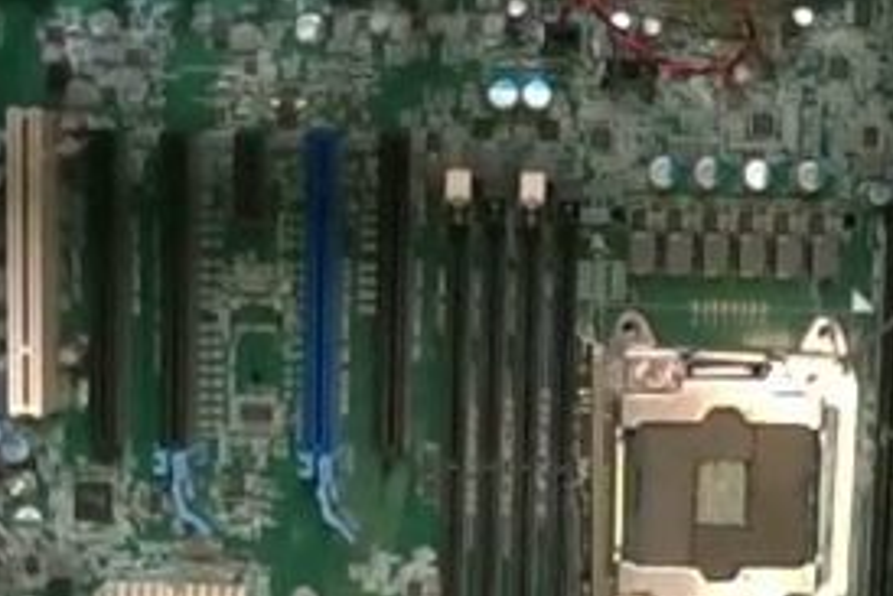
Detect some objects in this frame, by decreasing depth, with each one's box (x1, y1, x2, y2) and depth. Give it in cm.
blue expansion slot: [297, 130, 359, 541]; 36.9 cm
black memory slot: [375, 130, 414, 462]; 36.8 cm
black memory slot: [81, 130, 134, 462]; 36.7 cm
black memory slot: [153, 130, 199, 449]; 36.6 cm

